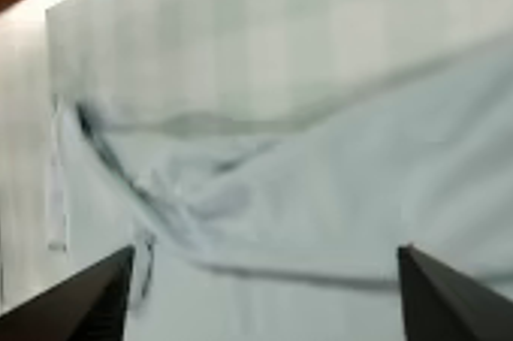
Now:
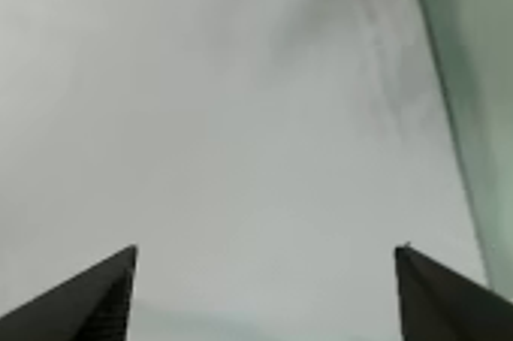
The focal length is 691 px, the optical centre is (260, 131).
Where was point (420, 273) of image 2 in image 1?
on the gripper
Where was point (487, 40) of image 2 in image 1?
out of view
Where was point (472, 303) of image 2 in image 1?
on the gripper
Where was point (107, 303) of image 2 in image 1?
on the gripper
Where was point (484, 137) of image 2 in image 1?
out of view
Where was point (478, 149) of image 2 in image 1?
out of view
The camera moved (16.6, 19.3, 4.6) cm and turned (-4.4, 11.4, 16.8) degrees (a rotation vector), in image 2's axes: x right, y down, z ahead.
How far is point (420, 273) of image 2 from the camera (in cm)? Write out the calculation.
In image 1: it moves with the camera, so can't triangulate
Depth by eye ≈ 17.4 cm
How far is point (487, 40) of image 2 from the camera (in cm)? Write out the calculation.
In image 1: out of view, so can't triangulate
Depth by eye ≈ 20.0 cm
